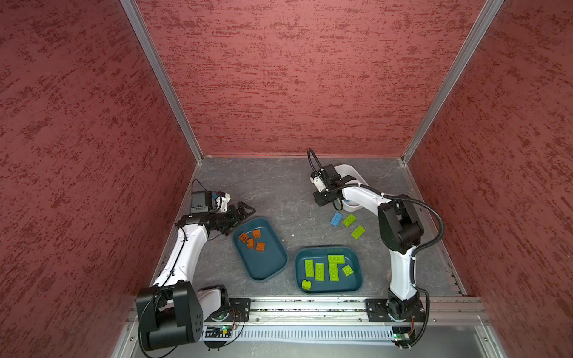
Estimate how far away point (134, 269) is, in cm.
76.3
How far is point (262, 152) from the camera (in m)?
1.27
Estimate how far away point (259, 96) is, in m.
0.98
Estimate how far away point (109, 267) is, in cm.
66.0
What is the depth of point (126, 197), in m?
0.73
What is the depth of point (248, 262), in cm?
85.0
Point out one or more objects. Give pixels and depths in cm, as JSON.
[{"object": "green small brick", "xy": [306, 284], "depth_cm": 78.8}, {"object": "orange small brick", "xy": [244, 238], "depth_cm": 90.4}, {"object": "blue long brick", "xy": [337, 217], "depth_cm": 100.2}]
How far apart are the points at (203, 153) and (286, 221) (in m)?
0.67
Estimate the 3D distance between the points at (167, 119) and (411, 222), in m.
1.04
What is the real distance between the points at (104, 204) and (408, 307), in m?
0.95
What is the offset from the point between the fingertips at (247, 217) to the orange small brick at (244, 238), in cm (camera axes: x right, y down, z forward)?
-2.6, 10.1, 6.7
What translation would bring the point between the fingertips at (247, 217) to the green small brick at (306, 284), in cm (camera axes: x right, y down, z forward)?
22.4, 23.8, -4.9
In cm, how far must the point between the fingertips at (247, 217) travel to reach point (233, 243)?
12.4
